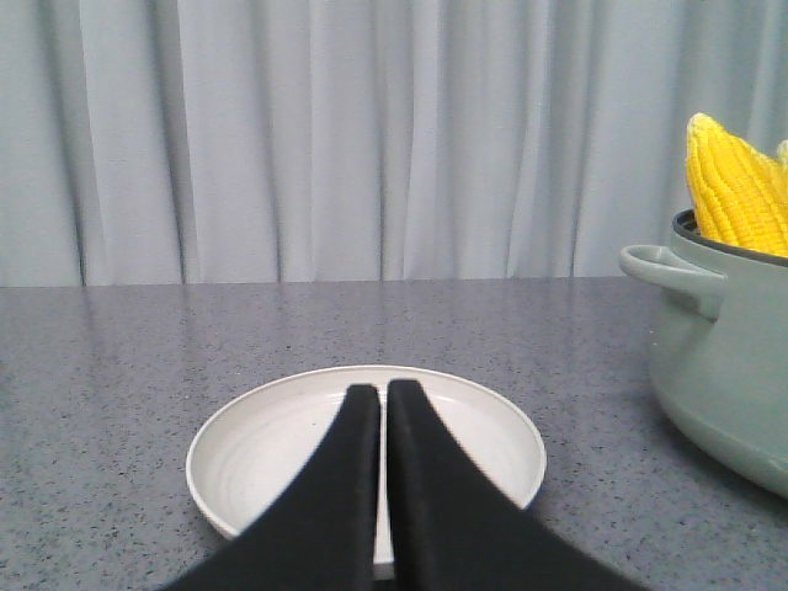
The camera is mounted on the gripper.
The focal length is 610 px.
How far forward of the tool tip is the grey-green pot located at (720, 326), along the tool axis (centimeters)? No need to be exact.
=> About 18 centimetres
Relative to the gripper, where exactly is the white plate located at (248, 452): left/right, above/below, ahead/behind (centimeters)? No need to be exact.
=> 7 centimetres left, 16 centimetres down, 20 centimetres forward
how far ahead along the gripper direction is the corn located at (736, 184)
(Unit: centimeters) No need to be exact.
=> About 26 centimetres
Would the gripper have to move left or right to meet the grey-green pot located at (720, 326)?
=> Right
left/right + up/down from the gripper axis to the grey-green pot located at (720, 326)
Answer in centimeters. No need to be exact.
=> 18 centimetres right, 7 centimetres down
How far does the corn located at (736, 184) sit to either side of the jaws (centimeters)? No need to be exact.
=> 22 centimetres right
